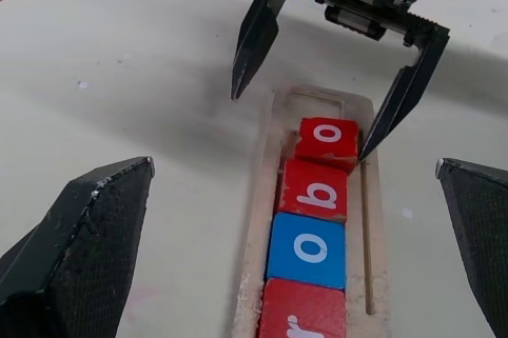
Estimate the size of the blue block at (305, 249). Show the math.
True size ~ 3.1 cm
Edge pixels: (270, 244), (344, 256)
Size in pixels = sqrt((344 - 270)**2 + (256 - 244)**2) = 75 px
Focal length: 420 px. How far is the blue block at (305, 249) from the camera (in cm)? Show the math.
Distance = focal length * true size / size in pixels = 420 * 3.1 / 75 = 17.4 cm
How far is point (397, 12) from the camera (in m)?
0.206
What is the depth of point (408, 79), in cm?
20.1
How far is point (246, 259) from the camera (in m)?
0.168
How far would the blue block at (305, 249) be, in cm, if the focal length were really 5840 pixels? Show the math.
Distance = focal length * true size / size in pixels = 5840 * 3.1 / 75 = 241.4 cm
